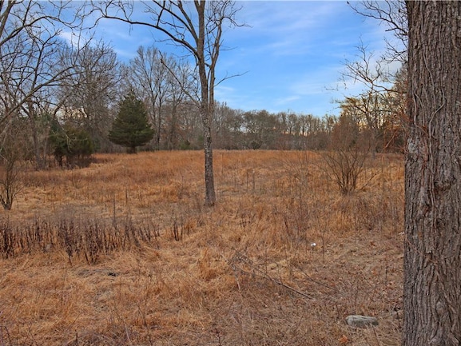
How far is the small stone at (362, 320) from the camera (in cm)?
261.5
